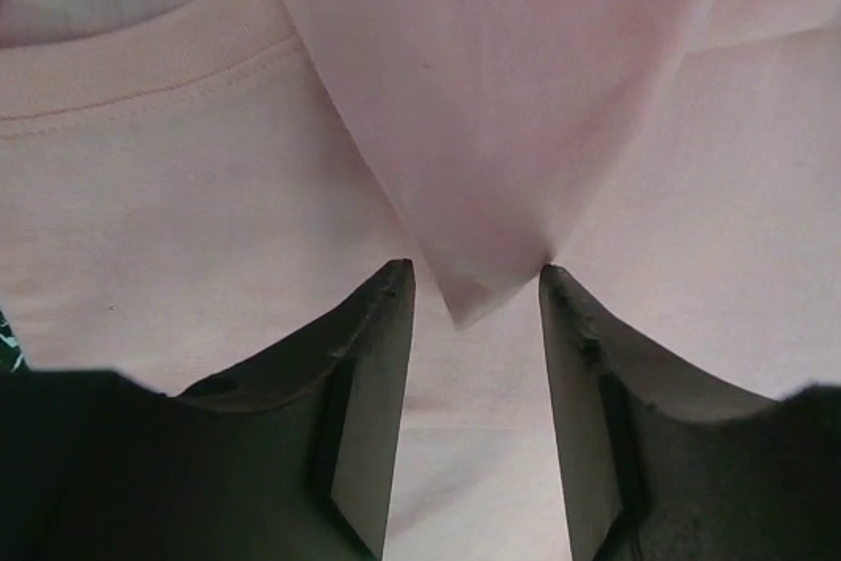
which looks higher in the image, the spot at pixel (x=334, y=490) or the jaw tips the jaw tips
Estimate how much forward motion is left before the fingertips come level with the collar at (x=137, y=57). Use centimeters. 2.6 cm
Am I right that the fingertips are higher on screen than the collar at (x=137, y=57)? no
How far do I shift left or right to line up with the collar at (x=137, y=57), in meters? 0.072 m left
